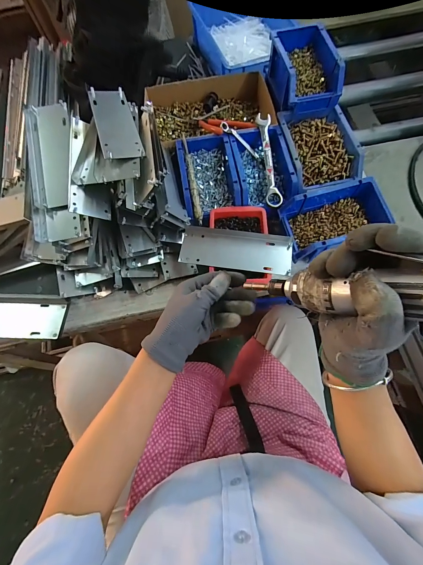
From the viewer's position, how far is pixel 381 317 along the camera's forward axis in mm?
179

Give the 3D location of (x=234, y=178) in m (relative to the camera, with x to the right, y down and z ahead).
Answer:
(0.041, -0.182, 0.472)

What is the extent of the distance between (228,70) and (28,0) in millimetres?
1337

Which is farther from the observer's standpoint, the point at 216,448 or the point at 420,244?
the point at 216,448

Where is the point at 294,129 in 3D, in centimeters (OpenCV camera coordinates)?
(16.0, -29.8, 52.1)

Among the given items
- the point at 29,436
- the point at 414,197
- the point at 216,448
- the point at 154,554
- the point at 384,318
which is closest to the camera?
the point at 384,318

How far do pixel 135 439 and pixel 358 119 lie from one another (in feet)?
3.984

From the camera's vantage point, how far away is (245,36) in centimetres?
67.0

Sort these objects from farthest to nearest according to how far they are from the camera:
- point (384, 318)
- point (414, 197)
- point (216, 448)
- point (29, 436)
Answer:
point (29, 436)
point (414, 197)
point (216, 448)
point (384, 318)

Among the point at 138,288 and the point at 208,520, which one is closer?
the point at 208,520

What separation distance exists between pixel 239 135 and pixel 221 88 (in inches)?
7.32

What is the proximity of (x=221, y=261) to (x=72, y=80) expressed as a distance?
49.9cm

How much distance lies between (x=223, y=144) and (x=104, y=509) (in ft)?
1.881

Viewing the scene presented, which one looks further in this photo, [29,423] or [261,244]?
[29,423]

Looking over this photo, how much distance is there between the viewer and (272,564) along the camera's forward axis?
0.622 ft

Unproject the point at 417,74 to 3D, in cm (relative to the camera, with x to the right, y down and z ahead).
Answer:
(53.7, -54.1, 69.7)

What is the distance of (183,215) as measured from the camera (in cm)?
46.1

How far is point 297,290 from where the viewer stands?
250 millimetres

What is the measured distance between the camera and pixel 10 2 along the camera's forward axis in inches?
60.27

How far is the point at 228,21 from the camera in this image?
707 mm

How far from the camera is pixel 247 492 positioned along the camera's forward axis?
0.904 feet

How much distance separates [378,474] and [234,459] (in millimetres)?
162

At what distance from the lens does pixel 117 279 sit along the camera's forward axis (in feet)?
1.485
